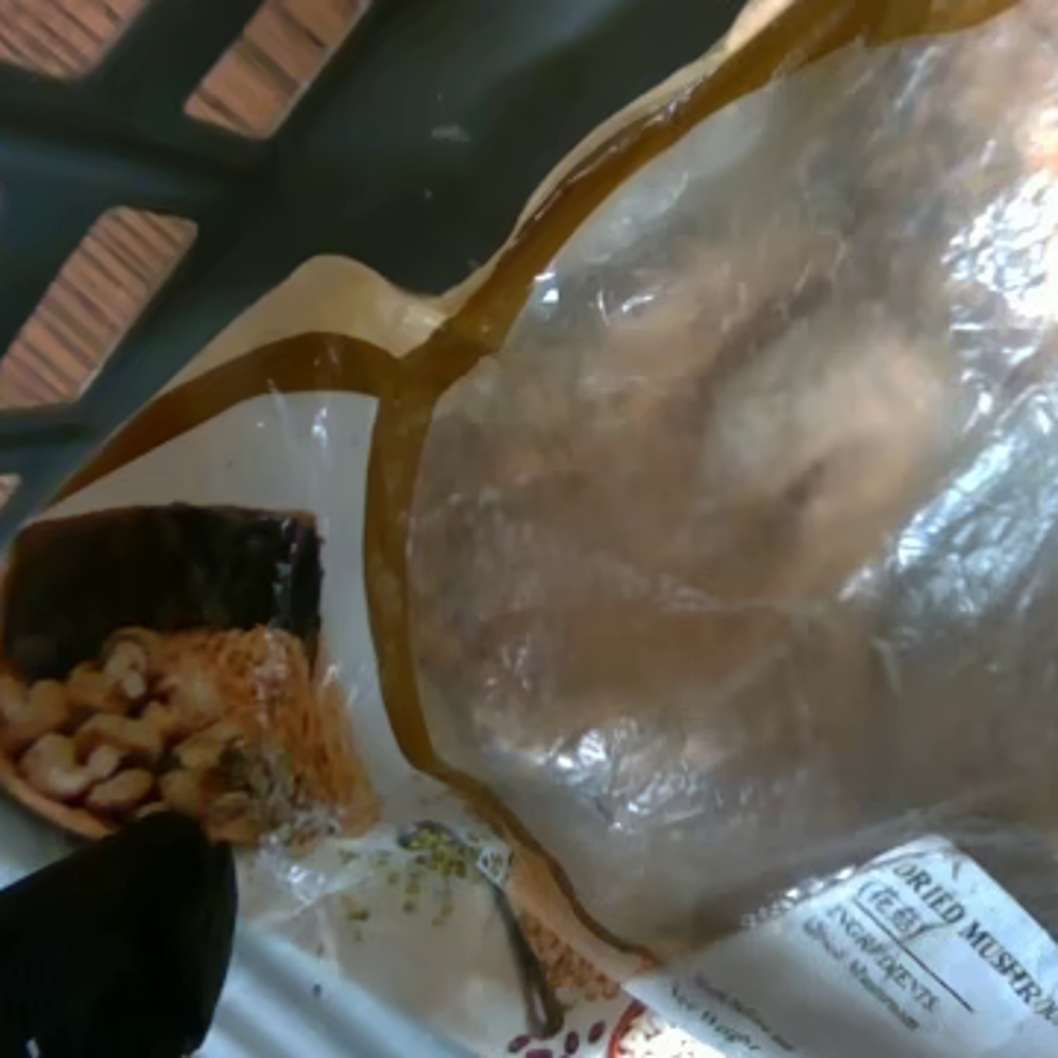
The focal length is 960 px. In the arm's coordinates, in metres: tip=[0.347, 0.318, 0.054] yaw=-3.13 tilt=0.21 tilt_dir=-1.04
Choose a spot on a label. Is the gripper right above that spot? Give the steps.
Label: pixel (906, 968)
Where the gripper would land: (662, 861)
Error right in the picture ≈ 0.025 m
Error up in the picture ≈ -0.008 m
Picture right, in the arm's axes = (cos(yaw), sin(yaw)) = (cos(-3.13), sin(-3.13)) = (-1.000, -0.012)
Picture up, in the arm's axes = (-sin(yaw), cos(yaw)) = (0.012, -1.000)
Move = error right * picture right + error up * picture up = 0.025 * (-1.000, -0.012) + (-0.008) * (0.012, -1.000) = (-0.025, 0.008) m
Goal = tip + move = (0.347, 0.318) + (-0.025, 0.008) = (0.322, 0.326) m
Distance to move = sqrt((-0.025)^2 + 0.008^2) = 0.026 m
Lined up (within 0.02 m)? 0.026 >= 0.02, so no
